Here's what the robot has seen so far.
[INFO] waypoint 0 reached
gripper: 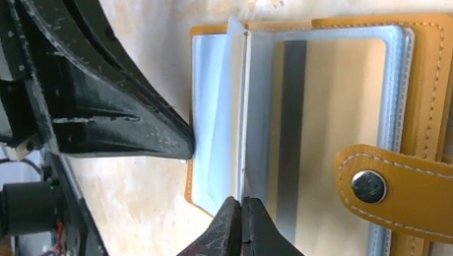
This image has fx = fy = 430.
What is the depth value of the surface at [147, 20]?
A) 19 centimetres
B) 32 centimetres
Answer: B
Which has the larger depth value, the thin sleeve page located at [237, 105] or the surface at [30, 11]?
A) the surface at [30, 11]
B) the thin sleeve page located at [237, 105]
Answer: A
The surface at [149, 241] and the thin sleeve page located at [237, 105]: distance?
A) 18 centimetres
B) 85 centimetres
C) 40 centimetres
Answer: A
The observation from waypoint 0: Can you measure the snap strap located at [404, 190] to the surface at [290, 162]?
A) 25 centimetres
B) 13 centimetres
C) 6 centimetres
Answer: C
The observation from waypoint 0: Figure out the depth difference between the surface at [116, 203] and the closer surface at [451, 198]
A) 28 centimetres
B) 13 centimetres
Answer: A
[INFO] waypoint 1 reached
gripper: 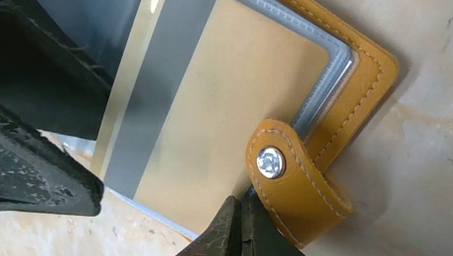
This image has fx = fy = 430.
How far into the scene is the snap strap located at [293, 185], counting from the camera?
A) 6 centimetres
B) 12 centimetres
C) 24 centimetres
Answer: B
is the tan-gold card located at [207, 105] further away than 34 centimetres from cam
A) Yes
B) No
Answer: B
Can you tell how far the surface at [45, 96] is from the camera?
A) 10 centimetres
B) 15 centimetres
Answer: B
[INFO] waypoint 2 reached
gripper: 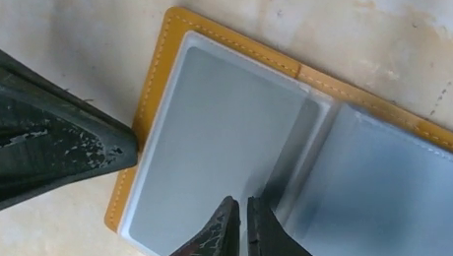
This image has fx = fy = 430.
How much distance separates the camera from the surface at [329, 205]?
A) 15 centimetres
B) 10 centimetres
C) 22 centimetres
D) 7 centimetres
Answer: A
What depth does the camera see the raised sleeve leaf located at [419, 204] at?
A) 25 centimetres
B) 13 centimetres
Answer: B
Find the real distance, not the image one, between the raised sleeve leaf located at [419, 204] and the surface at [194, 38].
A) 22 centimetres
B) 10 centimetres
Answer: B
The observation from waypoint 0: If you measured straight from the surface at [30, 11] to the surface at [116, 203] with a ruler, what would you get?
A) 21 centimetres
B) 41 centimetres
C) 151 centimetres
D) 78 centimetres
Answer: A
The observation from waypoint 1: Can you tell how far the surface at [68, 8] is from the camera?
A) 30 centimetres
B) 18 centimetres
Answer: B
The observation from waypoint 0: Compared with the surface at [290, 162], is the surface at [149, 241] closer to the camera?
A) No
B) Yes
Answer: A
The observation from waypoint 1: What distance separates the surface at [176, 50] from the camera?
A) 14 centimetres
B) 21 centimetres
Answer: A
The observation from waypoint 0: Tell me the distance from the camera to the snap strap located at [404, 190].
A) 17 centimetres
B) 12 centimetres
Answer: B
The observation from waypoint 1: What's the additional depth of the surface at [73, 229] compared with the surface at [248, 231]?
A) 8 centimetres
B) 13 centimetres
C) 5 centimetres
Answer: B
